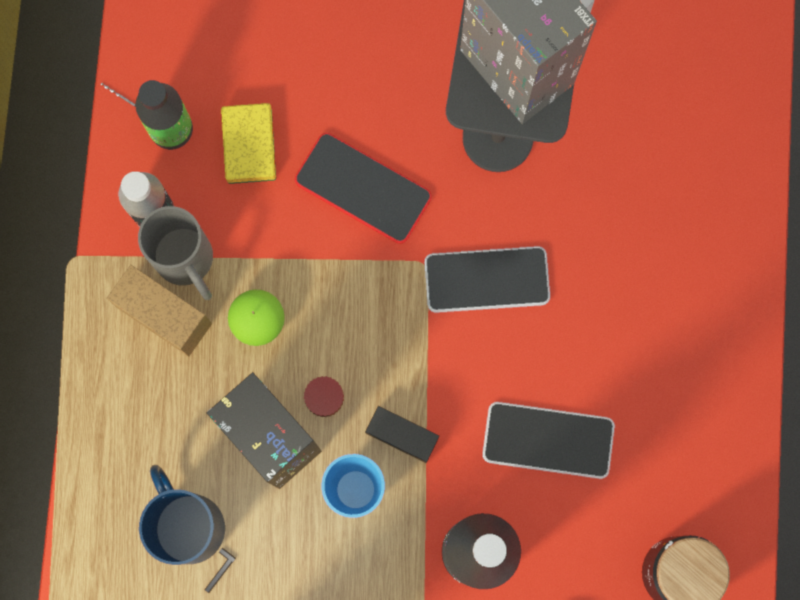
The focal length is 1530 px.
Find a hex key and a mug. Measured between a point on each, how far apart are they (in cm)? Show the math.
Hex key: at (221, 570), depth ≈ 171.6 cm
Mug: at (180, 524), depth ≈ 172.7 cm
Offset in the image plane ≈ 6.9 cm
Depth offset = 172.7 − 171.6 = 1.1 cm
Straight-line distance = √(offset in the image plane² + depth offset²) = √(6.9² + 1.1²) = 7.0 cm
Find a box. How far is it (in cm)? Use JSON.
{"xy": [527, 48], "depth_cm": 131.0}
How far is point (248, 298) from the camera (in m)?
1.72
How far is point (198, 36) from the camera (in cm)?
182.7
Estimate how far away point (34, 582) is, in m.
2.43
